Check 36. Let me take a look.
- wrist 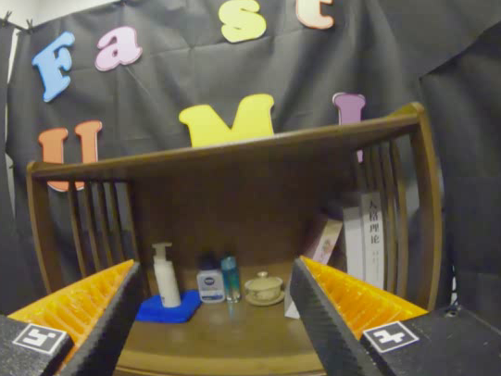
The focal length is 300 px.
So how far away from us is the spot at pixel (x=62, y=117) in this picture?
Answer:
Looks like 102.8 centimetres.
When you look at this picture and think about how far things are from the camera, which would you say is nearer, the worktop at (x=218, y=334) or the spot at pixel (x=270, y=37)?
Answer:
Closer: the worktop at (x=218, y=334)
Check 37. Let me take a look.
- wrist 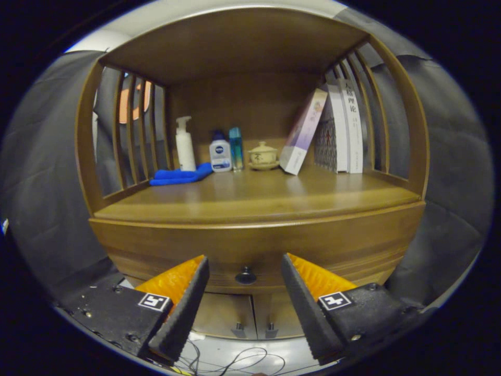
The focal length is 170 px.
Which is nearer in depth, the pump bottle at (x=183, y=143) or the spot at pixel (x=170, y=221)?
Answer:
The spot at pixel (x=170, y=221) is the nearer one.
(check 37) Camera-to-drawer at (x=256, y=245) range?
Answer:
Depth: 16.9 centimetres.
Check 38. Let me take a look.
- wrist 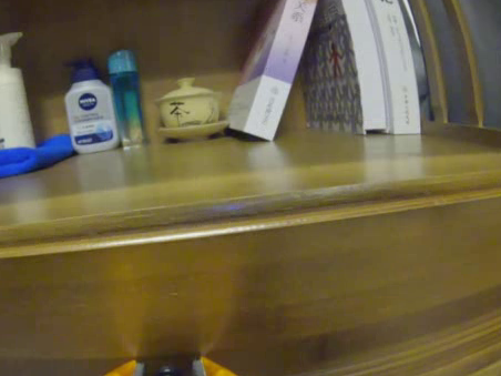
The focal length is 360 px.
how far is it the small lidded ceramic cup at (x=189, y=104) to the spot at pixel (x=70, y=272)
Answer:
It comes to 31.5 centimetres.
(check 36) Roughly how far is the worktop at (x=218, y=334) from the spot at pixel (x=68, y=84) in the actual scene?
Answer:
Just about 121.1 centimetres.
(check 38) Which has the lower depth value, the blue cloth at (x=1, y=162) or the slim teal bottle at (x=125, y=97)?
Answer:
I'd say the blue cloth.
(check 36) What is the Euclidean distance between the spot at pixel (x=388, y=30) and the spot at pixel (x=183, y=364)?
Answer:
Best guess: 133.9 centimetres.
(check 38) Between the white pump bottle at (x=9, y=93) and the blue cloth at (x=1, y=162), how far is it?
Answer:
That's roughly 12.3 centimetres.
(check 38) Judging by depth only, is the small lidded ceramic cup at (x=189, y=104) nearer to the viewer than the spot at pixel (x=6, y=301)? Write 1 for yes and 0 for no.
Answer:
0
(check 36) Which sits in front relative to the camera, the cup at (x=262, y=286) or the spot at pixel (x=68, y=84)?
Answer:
Looks like the cup at (x=262, y=286).
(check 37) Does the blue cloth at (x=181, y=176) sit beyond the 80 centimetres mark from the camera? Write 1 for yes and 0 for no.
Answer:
0
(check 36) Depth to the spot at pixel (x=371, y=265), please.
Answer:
Approximately 49.2 centimetres.
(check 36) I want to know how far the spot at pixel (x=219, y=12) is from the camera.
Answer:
It's about 100.5 centimetres away.
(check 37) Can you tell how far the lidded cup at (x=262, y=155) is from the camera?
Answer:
The lidded cup at (x=262, y=155) sits about 42.9 centimetres away.
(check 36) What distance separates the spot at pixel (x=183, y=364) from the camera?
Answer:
The camera is 40.4 centimetres from the spot at pixel (x=183, y=364).
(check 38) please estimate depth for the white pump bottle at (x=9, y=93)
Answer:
That's 34.3 centimetres.
